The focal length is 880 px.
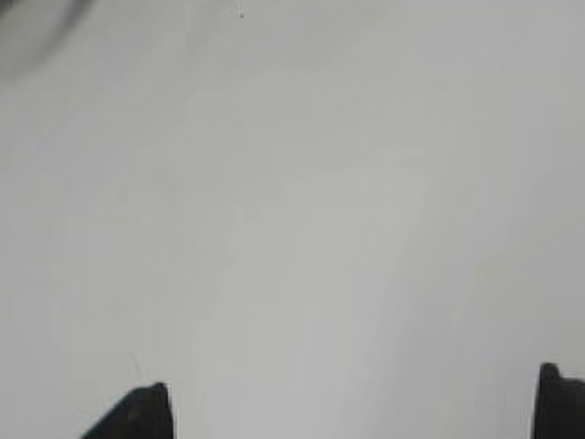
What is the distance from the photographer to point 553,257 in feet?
1.288

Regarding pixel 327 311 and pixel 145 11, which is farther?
pixel 145 11

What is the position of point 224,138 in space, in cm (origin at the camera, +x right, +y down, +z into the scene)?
(-3.3, -4.0, 44.8)

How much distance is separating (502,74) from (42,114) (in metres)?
0.237

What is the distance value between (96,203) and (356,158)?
0.412 ft

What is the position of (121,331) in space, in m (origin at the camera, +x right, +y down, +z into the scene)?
(-0.073, 0.048, 0.384)

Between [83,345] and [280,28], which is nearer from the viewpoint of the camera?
[83,345]

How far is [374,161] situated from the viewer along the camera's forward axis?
1.422 ft

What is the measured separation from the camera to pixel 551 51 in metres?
0.471

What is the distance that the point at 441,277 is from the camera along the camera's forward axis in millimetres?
391

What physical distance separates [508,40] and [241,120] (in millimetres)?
153

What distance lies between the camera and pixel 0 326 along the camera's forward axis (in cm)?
38.8

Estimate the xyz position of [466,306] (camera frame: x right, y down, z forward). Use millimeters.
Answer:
(76, 38, 381)

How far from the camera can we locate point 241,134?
448mm

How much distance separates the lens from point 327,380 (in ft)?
1.193

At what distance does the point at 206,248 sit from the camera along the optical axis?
40.8cm

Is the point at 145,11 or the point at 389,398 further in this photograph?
the point at 145,11

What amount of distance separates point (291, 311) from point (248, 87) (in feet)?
0.453

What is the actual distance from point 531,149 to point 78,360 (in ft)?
0.767

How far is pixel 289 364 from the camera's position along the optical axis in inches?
14.55

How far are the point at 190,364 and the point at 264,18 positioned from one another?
213mm
